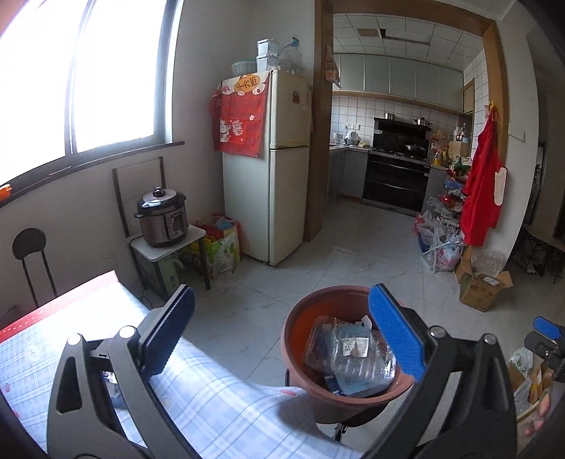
Relative to the camera, point (232, 343) sits at a depth of 1.00 m.
Point (307, 383) has a depth from the camera of 0.24 m.
Point (361, 89) sits 2.60 m from the camera.
For point (339, 383) versus point (301, 260), closer to the camera is point (339, 383).
In this image, the depth of point (411, 133) is roughly 2.63 m.
From the look of it, point (402, 109) is 2.63 m from the camera.
distance from point (361, 89) to point (232, 343) is roughly 3.39 m
